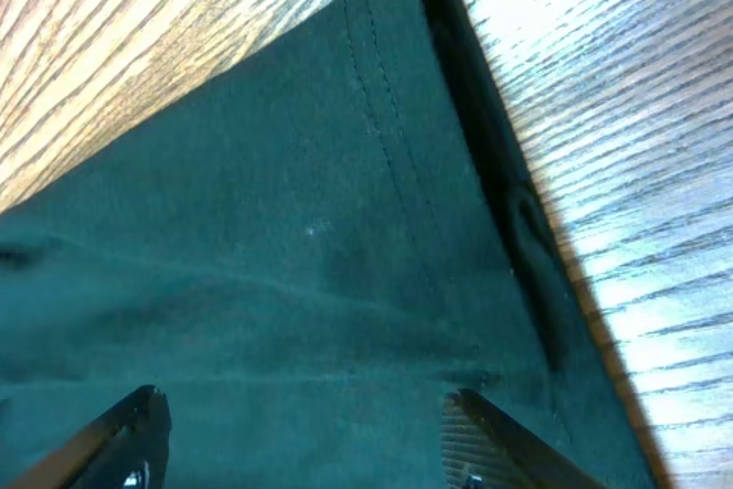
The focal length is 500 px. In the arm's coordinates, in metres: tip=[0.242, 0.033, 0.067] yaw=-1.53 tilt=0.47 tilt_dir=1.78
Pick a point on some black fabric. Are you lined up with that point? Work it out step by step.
Black fabric: at (285, 262)
Spot straight below the gripper: (406, 252)
Gap right in the picture ≈ -0.038 m
Gap up in the picture ≈ -0.011 m
Picture right, in the arm's axes = (cos(yaw), sin(yaw)) = (cos(-1.53), sin(-1.53)) = (0.041, -0.999)
Picture up, in the arm's axes = (-sin(yaw), cos(yaw)) = (0.999, 0.041)
Move = gap right × picture right + gap up × picture up = -0.038 × (0.041, -0.999) + (-0.011) × (0.999, 0.041) = (-0.013, 0.038) m
Target = tip + move = (0.242, 0.033) + (-0.013, 0.038) = (0.229, 0.071) m
Distance to move = √((-0.013)² + 0.038²) = 0.040 m
Lined up (within 0.02 m)? 0.040 ≥ 0.02, so no
